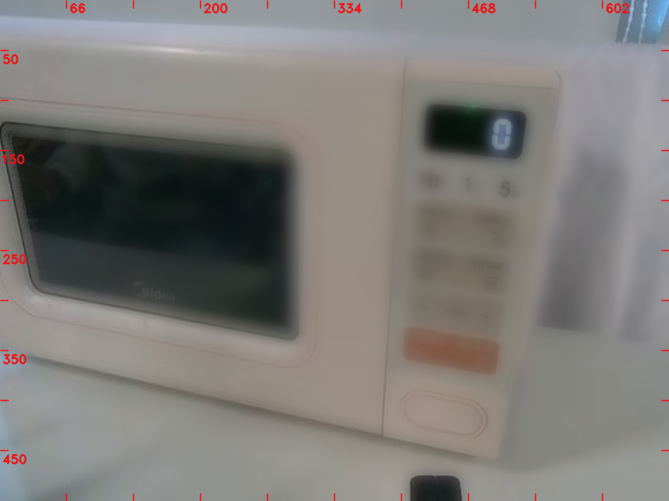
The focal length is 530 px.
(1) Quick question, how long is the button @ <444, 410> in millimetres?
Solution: 57 mm
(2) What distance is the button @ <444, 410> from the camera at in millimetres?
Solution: 344 mm
